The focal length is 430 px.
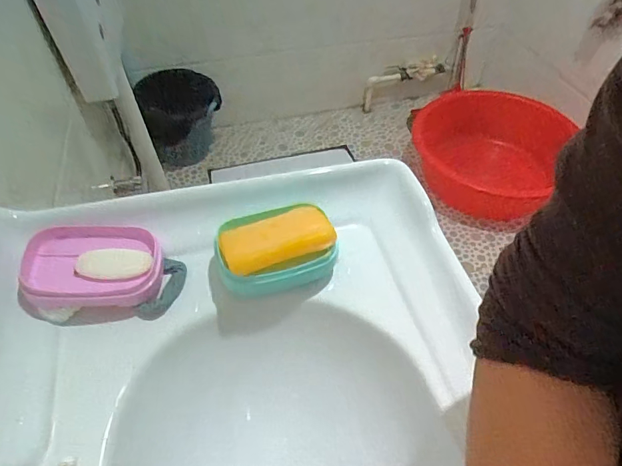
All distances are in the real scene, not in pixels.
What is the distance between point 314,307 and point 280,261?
2.75 inches

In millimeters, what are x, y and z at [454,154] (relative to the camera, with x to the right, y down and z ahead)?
(518, -282, 1543)

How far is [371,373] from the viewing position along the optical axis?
442mm

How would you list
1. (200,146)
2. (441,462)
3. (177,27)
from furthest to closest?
1. (200,146)
2. (177,27)
3. (441,462)

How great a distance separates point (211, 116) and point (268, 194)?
3.555ft

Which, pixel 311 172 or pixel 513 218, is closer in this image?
pixel 311 172

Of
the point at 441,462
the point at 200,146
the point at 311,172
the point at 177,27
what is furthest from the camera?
the point at 200,146

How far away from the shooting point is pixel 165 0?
1.102m

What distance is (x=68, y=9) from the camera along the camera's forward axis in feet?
2.250

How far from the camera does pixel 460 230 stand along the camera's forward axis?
1.374 meters

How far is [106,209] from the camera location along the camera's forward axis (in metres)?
0.441

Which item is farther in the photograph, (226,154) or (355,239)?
(226,154)

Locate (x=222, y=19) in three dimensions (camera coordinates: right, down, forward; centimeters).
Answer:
(-25.8, -62.5, 125.2)

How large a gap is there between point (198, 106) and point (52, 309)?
3.798ft

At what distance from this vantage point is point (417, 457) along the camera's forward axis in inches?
16.57

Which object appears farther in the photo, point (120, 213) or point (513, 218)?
point (513, 218)

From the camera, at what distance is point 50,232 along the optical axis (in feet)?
1.377

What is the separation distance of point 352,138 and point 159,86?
0.717 meters

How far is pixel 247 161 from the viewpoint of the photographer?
1.541 meters

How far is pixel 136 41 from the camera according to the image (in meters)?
1.287

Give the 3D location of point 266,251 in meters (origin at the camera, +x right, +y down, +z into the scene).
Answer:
(-0.040, 0.017, 0.390)

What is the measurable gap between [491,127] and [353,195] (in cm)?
129.2

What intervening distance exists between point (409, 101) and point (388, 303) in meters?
1.537
